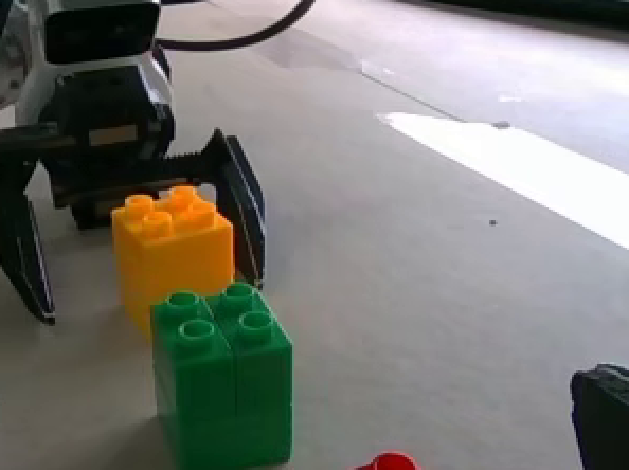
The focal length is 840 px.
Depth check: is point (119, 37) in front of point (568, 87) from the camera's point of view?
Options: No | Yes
Yes
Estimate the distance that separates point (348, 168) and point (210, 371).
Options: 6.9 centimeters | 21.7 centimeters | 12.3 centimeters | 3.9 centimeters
21.7 centimeters
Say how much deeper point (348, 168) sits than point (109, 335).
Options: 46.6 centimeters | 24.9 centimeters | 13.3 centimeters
13.3 centimeters
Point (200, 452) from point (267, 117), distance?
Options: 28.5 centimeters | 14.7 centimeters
28.5 centimeters
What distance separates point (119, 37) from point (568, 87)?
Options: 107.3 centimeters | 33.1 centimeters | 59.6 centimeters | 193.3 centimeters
33.1 centimeters
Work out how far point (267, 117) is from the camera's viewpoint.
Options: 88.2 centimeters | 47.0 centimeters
47.0 centimeters
